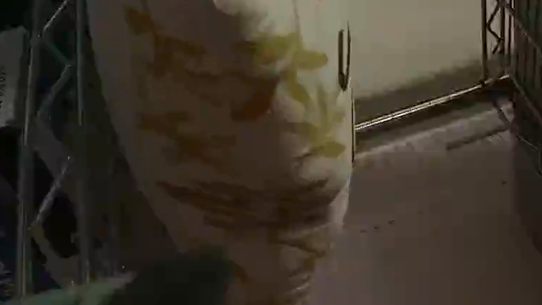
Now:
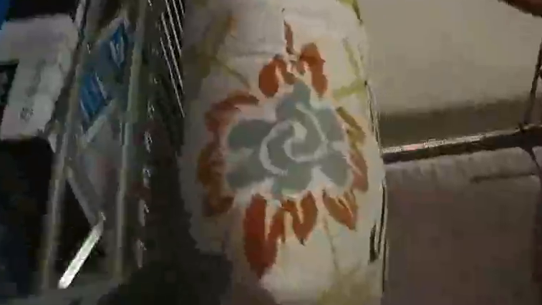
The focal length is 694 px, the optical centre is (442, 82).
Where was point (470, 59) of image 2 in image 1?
[426, 34]
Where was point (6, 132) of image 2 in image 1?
out of view
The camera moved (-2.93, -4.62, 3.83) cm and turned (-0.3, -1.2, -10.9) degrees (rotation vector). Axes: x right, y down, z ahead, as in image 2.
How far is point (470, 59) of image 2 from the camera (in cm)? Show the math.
In image 1: (426, 34)
Lens distortion: small
With the camera's turn undone = (426, 34) rotated by (0.3, 1.2, 10.9) degrees = (450, 30)
Disparity in y = 30 − 59 = -29 px
Pixels from centre = 30 − 82 = -52 px
Depth = (focal length × move down − pixels from centre × move ahead) / disparity = (694 × (-4.62) − (-52) × 3.83) / (-29) = (-3206.28 − (-199.16)) / (-29) = -3007.12 / (-29) = 103.7 cm
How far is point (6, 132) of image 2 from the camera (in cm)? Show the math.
In image 1: out of view, so can't triangulate
Depth ≈ 30.6 cm
